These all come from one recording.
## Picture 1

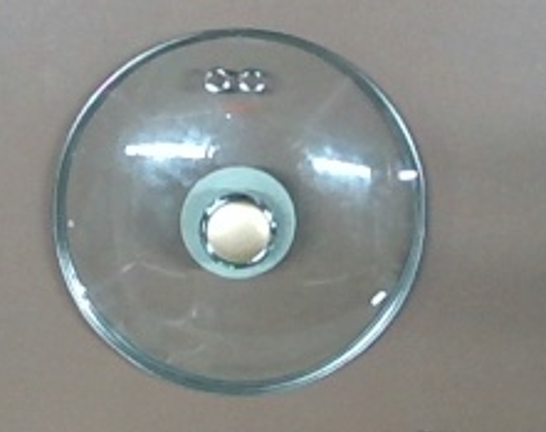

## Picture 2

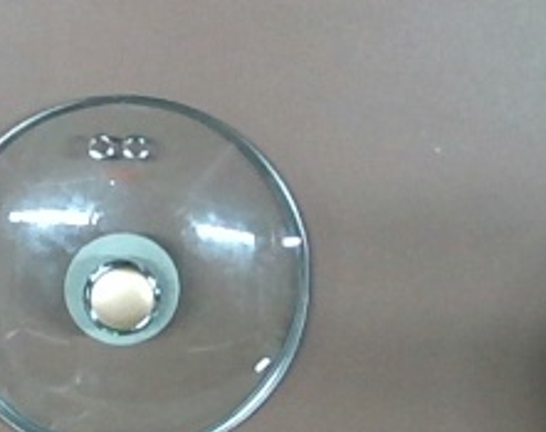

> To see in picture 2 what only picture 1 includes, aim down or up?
Down
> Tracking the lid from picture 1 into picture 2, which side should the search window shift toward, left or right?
Left
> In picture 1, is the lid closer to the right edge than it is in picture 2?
Yes
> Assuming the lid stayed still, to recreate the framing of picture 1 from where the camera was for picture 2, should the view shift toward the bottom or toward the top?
Toward the bottom
